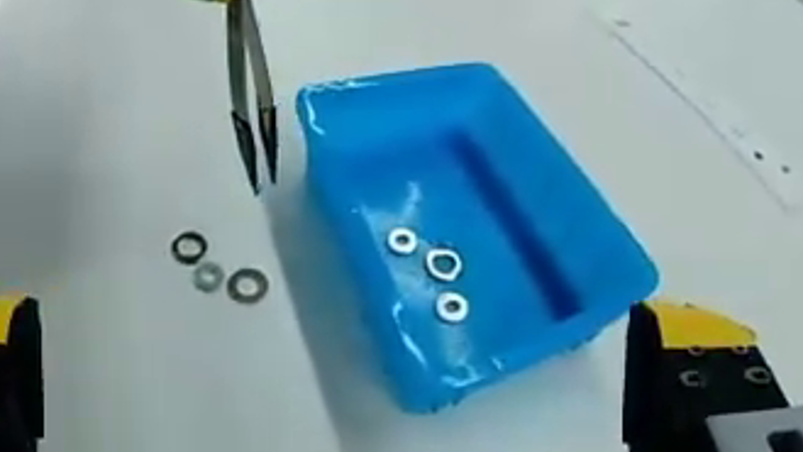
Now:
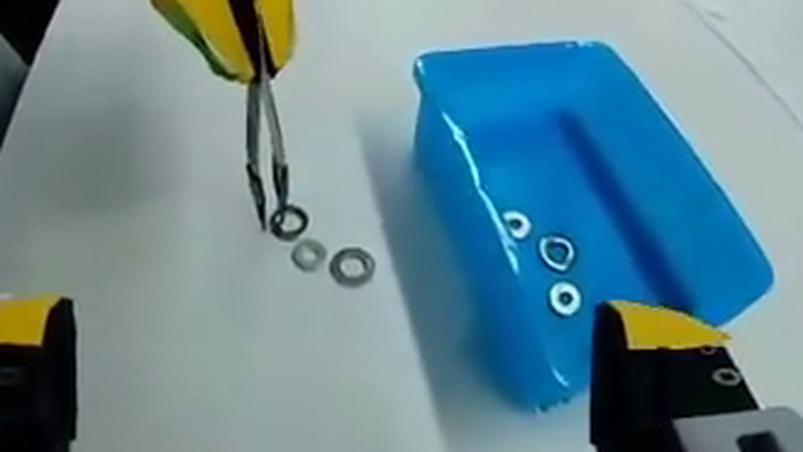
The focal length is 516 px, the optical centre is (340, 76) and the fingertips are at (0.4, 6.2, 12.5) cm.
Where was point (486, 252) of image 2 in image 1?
[372, 268]
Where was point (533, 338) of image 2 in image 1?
[419, 345]
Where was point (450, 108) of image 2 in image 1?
[335, 137]
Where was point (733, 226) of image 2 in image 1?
[617, 232]
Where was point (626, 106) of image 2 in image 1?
[511, 123]
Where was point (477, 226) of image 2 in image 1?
[362, 243]
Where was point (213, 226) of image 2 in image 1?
[125, 250]
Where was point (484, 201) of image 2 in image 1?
[369, 221]
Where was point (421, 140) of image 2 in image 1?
[312, 167]
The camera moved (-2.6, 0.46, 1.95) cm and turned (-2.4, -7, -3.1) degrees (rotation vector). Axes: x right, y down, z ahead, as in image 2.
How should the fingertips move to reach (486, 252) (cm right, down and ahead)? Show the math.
In image 1: (372, 268)
Lens distortion: too large to triangulate
Depth ≈ 18.4 cm
Right of the camera ≈ 5.6 cm
Down from the camera ≈ 6.8 cm
From the fingertips = (right, down, depth) - fingertips = (5.6, 6.8, 18.4) - (0.4, 6.2, 12.5) = (5.2, 0.6, 5.9) cm
Between the fingers? no
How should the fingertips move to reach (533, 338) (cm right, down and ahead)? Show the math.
In image 1: (419, 345)
Lens distortion: too large to triangulate
Depth ≈ 14.6 cm
Right of the camera ≈ 6.4 cm
Down from the camera ≈ 8.6 cm
From the fingertips = (right, down, depth) - fingertips = (6.4, 8.6, 14.6) - (0.4, 6.2, 12.5) = (6.0, 2.4, 2.1) cm
Between the fingers? no
